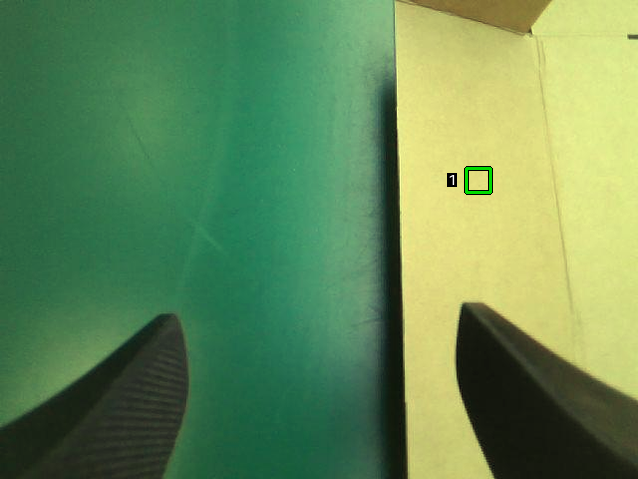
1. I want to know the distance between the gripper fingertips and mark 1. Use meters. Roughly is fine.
about 0.20 m
